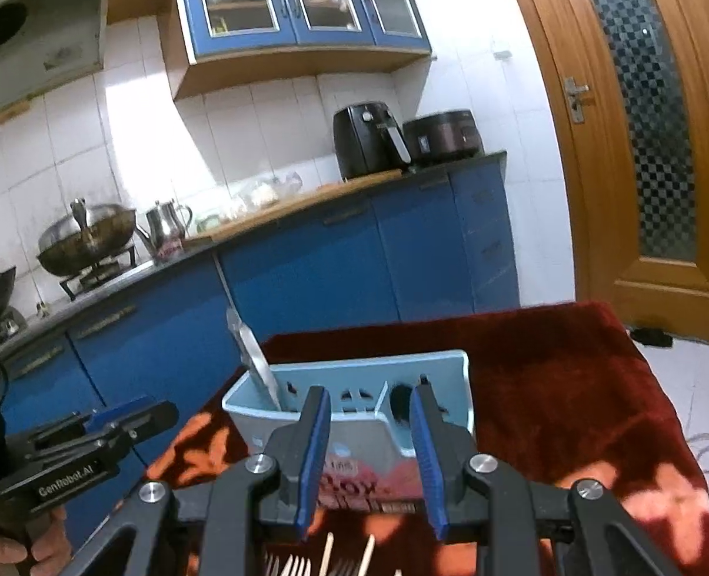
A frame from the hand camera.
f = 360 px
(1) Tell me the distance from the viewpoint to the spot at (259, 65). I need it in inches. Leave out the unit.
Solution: 41.6
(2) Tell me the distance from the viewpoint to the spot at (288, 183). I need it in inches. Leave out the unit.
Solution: 43.8
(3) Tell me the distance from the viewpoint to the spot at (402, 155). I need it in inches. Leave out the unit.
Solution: 46.9
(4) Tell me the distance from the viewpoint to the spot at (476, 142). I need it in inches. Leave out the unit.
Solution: 53.9
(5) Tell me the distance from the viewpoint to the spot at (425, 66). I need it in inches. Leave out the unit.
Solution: 57.5
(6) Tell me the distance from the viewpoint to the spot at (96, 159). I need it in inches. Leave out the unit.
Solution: 36.8
